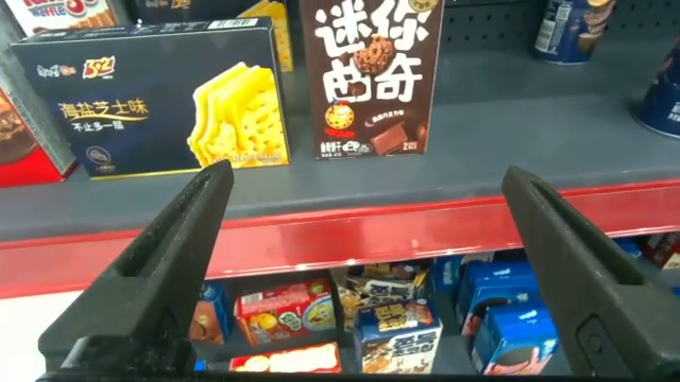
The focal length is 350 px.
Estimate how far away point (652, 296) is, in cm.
7.2
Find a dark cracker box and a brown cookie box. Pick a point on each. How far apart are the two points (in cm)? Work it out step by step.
Dark cracker box: pixel (159, 101), depth ≈ 23.7 cm
Brown cookie box: pixel (370, 74), depth ≈ 23.9 cm
Gap in the image plane ≈ 14.5 cm
Depth gap = 23.9 − 23.7 = 0.2 cm
Distance = √(gap in the image plane² + depth gap²) = √(14.5² + 0.2²) = 14.5 cm
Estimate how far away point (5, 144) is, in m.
0.253
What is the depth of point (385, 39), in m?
0.225
